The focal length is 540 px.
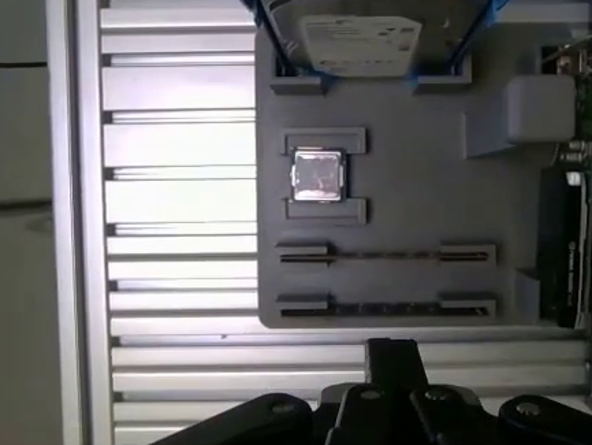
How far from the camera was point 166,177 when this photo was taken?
0.39 meters

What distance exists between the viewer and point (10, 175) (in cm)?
125.7

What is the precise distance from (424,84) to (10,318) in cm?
124.4

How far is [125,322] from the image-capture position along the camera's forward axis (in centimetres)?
39.9

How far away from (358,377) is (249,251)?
0.12 meters

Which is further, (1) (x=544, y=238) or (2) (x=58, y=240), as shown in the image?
(2) (x=58, y=240)

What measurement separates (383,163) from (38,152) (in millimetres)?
1080

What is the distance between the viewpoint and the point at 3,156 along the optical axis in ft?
4.12

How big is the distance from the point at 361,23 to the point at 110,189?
8.86 inches

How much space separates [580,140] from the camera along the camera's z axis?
286 millimetres

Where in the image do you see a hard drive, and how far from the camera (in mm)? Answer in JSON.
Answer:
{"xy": [375, 30], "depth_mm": 262}

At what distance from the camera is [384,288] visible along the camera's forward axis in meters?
0.37

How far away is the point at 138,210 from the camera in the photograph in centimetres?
39.2

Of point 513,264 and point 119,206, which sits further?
point 119,206

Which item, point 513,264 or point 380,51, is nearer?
point 380,51

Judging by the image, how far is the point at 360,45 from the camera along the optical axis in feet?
0.94

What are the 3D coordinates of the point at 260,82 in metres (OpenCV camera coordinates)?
(-0.024, -0.095, 0.370)

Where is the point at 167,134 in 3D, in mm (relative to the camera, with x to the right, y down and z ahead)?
(-89, -61, 386)
